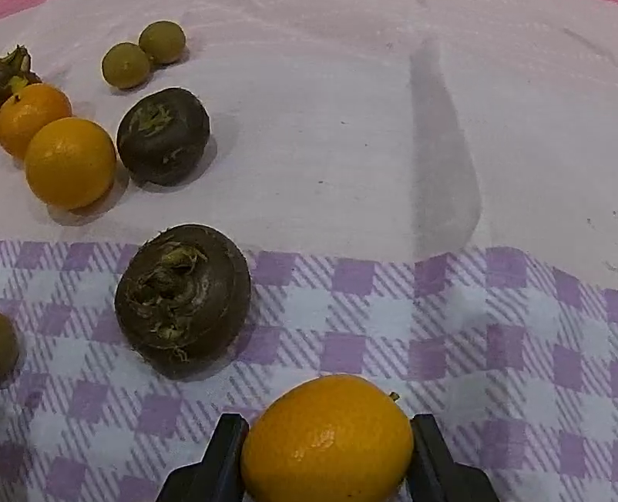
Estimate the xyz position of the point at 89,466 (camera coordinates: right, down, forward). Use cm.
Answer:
(-6.8, 6.4, 12.2)

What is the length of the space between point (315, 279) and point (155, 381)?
60mm

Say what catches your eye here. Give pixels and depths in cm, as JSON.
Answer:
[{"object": "orange fruit", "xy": [329, 454], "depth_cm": 9.0}]

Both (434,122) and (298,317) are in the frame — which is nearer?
(298,317)

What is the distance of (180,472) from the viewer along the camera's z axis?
8.8cm

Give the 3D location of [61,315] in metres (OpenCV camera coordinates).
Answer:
(-0.089, 0.021, 0.152)

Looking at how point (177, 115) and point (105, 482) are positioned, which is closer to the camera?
point (105, 482)

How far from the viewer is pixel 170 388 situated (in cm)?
13.5

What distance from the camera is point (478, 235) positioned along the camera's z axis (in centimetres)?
13.6

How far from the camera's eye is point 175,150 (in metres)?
0.17

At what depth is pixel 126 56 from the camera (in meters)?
0.20

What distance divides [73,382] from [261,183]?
96 mm

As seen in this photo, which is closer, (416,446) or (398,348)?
(416,446)

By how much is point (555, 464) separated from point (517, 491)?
0.02 meters

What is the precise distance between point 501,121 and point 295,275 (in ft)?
0.36

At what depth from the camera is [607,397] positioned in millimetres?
118

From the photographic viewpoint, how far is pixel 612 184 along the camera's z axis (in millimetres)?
161

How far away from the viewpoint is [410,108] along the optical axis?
188 mm
